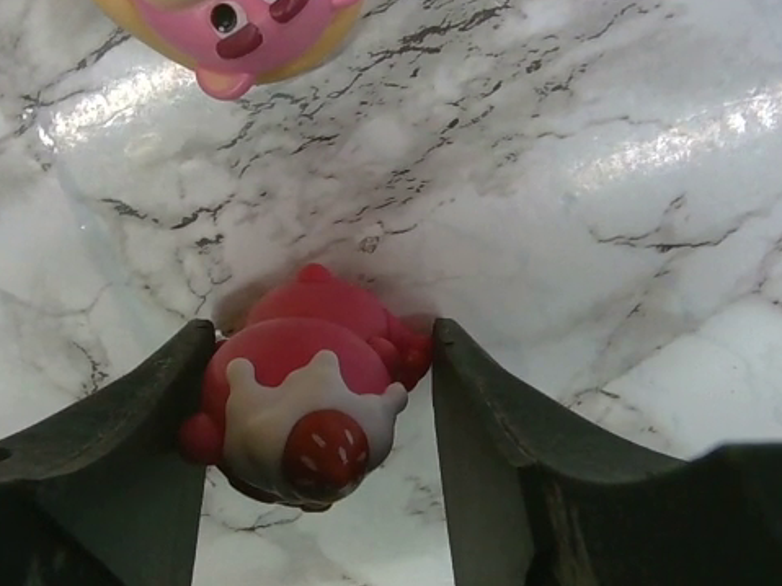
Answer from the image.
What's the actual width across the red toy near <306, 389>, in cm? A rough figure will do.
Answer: Somewhere near 4 centimeters.
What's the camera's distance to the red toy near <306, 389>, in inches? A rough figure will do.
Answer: I'd say 4 inches.
